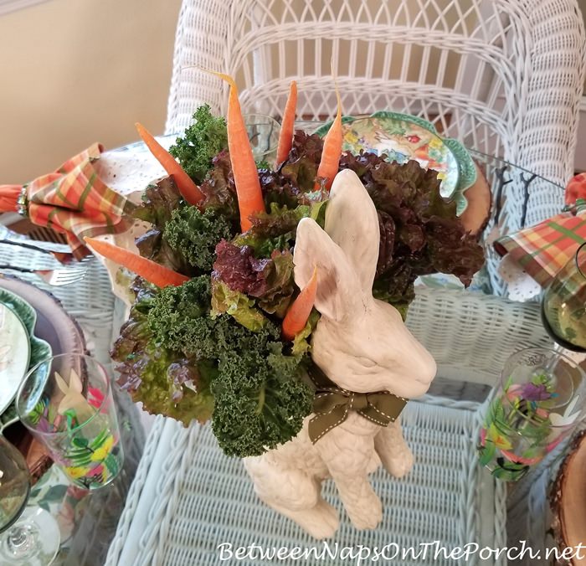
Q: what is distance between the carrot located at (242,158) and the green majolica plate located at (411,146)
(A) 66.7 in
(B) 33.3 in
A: B
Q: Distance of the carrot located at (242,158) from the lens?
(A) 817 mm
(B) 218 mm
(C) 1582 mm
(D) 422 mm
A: A
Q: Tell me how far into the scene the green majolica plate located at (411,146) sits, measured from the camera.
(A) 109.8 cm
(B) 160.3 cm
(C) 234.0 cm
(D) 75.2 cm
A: B
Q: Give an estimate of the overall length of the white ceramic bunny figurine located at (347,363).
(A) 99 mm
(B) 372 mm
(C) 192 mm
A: B
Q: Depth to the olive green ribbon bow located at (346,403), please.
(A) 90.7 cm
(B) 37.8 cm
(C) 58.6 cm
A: A
